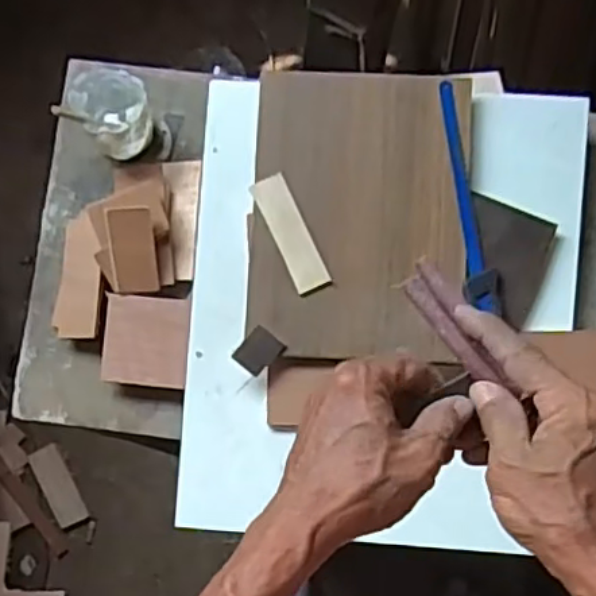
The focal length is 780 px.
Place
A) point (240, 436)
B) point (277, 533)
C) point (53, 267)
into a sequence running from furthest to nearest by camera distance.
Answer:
point (53, 267) > point (240, 436) > point (277, 533)

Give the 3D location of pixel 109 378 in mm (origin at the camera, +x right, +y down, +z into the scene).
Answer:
(-168, 75, 704)

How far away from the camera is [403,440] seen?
0.374 meters

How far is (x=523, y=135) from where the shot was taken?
71.4 cm

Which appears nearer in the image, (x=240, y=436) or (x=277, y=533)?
(x=277, y=533)

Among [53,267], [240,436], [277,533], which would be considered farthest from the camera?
[53,267]

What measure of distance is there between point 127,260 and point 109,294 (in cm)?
3.4

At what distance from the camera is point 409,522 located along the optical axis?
752 millimetres

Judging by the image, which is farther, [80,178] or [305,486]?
[80,178]

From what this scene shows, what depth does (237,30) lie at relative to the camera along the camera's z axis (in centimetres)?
143.1

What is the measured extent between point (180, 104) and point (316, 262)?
0.218 metres

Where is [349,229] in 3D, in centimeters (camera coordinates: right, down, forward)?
(4.5, -5.3, 69.7)

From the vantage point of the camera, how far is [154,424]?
27.75 inches

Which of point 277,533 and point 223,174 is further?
point 223,174

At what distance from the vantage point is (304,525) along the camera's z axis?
354mm

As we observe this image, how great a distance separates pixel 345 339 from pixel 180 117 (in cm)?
27.3

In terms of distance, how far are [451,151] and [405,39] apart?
66.6 cm

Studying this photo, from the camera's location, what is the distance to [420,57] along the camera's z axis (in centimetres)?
134.2

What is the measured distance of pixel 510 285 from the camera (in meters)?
0.678

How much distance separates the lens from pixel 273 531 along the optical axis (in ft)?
1.170

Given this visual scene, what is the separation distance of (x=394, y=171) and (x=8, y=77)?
3.300 feet

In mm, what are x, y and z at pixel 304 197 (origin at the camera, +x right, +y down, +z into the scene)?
(6, -80, 703)

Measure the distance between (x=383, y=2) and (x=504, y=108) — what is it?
0.391 m
